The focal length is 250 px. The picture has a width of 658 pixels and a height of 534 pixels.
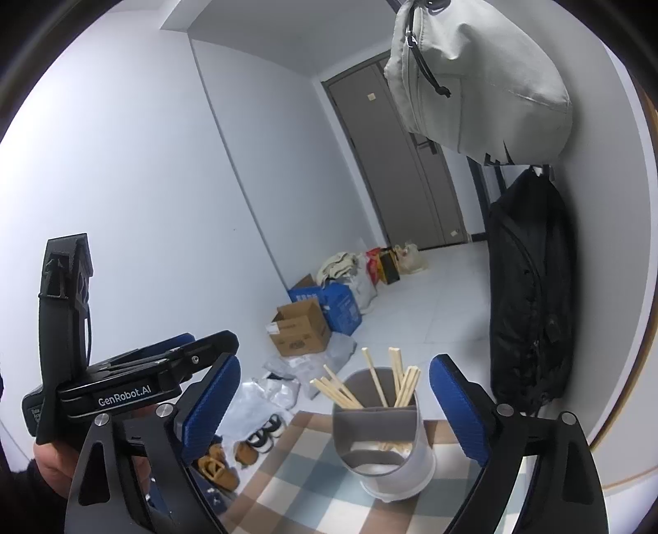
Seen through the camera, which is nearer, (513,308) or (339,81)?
(513,308)

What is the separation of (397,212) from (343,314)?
142.7 cm

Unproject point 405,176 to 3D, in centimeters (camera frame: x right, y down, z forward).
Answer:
(65.4, -102.3, 217.5)

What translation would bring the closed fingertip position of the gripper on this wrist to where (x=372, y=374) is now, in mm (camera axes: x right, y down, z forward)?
(43, 73, 164)

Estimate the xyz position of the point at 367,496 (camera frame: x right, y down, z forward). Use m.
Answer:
(0.045, 0.307, 0.270)

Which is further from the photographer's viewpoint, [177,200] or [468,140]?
[177,200]

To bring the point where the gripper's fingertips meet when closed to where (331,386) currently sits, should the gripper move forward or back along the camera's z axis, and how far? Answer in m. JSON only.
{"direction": "forward", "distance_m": 0.162}

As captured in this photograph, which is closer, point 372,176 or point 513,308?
point 513,308

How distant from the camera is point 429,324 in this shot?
130.8 cm

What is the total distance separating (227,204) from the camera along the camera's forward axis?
119.7 cm

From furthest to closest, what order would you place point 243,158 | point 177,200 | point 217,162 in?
1. point 243,158
2. point 217,162
3. point 177,200

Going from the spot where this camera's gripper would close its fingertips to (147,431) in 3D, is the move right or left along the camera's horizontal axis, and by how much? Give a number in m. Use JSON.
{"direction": "left", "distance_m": 0.059}

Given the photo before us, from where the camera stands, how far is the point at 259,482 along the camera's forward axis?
334 mm

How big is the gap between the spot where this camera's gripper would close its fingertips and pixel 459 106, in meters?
0.271

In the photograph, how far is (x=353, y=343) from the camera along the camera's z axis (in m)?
1.350

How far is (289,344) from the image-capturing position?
1242 mm

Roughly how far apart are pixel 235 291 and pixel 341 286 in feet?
2.051

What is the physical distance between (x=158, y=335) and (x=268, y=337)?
0.608 m

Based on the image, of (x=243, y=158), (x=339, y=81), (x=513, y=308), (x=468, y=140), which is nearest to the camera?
(x=468, y=140)

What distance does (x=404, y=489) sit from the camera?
23.6 cm

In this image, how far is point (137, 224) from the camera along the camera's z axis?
0.802m

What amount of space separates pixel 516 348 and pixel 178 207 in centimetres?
128.9

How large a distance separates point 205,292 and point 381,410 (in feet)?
3.386

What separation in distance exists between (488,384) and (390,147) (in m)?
2.125

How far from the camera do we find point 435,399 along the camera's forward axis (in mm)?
842

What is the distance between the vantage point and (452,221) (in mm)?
2157

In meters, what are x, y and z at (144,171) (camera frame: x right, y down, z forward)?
(-0.866, -0.512, 0.812)
